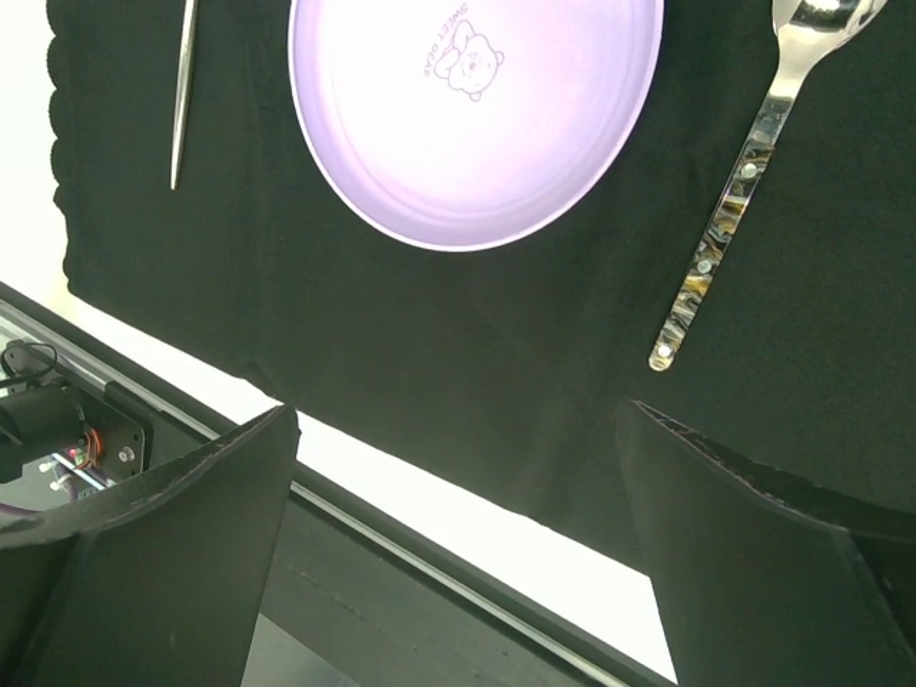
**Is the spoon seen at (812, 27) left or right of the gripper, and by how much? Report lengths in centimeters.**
right: 14.5 cm

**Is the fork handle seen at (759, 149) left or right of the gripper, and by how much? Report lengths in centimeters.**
right: 13.4 cm

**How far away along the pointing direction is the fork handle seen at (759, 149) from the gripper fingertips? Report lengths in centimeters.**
14.4 cm

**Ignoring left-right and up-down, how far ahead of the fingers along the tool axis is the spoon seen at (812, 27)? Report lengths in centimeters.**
16.5 cm

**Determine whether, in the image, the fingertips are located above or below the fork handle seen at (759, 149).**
below

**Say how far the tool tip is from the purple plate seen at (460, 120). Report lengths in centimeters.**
20.8 cm

